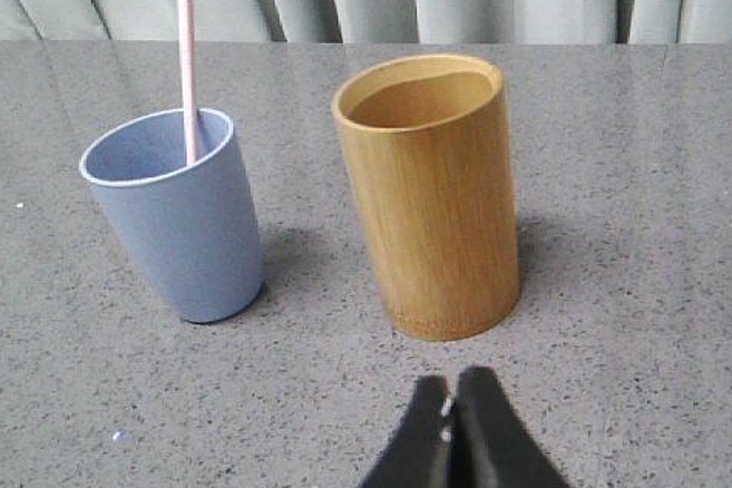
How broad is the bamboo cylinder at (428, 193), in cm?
Close to 7.7 cm.
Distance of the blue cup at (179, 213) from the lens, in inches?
14.9 in from the camera.
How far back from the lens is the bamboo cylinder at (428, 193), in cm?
About 34.3 cm.
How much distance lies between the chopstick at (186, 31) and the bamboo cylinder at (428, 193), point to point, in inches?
Somewhere around 6.7 in.
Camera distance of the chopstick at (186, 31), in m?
About 0.406 m.
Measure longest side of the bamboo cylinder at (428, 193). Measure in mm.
I'd guess 148 mm.
